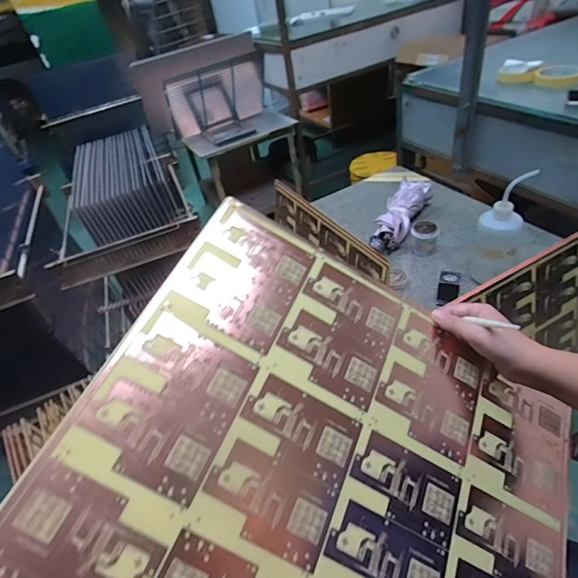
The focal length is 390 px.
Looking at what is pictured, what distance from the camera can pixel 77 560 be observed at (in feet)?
0.98

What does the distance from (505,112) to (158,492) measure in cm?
103.0

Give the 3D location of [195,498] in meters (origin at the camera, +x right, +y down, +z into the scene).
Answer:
(-0.081, 0.181, 0.338)

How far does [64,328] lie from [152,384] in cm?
91.9

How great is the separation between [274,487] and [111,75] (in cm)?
262.3

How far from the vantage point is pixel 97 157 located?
126.1cm

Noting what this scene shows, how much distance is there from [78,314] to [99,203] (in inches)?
14.68

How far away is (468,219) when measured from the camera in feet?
3.15

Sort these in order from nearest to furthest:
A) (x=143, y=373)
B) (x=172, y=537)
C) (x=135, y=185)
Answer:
1. (x=172, y=537)
2. (x=143, y=373)
3. (x=135, y=185)

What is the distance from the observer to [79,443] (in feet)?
1.08

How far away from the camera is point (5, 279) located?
0.93 metres

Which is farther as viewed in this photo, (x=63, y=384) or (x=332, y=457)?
(x=63, y=384)

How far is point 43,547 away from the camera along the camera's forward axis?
0.30 meters

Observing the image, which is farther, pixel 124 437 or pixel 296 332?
pixel 296 332

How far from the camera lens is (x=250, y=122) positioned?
1.80 m

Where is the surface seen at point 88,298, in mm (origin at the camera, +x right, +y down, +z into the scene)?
(-612, 28, 1192)

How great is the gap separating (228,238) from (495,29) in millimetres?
2463

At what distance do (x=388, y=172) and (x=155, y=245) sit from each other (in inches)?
28.38

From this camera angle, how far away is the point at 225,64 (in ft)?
5.25

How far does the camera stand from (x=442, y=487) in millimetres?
403

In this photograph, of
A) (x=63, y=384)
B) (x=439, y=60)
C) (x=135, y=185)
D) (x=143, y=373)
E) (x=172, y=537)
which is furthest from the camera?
(x=439, y=60)

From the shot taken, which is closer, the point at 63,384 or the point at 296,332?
the point at 296,332

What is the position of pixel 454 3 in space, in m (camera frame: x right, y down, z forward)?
(0.878, -1.511, 2.069)
